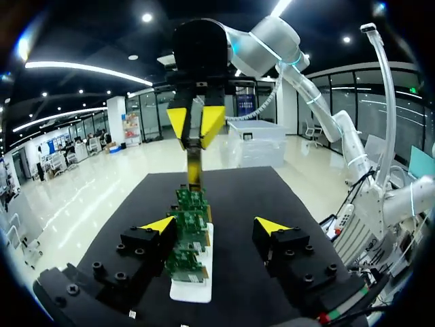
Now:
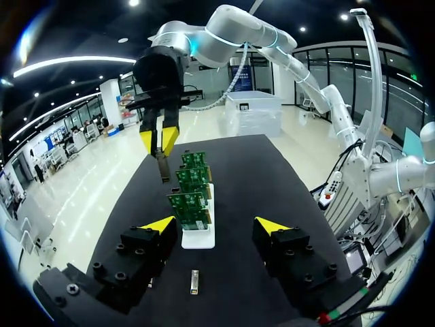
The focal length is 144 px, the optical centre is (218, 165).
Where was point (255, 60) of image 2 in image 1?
[260, 90]
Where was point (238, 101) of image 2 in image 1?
[242, 131]
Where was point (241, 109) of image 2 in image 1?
[245, 138]
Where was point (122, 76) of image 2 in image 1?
[129, 95]
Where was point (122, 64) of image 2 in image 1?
[130, 82]
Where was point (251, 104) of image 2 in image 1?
[254, 134]
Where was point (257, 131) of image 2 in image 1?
[261, 161]
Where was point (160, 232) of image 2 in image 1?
on the gripper
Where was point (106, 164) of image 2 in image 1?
[104, 181]
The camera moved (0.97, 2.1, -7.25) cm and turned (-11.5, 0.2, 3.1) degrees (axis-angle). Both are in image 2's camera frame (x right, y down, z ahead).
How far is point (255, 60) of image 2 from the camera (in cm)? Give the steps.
Match in image 1: (260, 90)
Lens distortion: too large to triangulate
Depth by eye ≈ 430.4 cm
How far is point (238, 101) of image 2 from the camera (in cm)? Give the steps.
Match in image 1: (242, 131)
Lens distortion: too large to triangulate
Depth by eye ≈ 222.5 cm
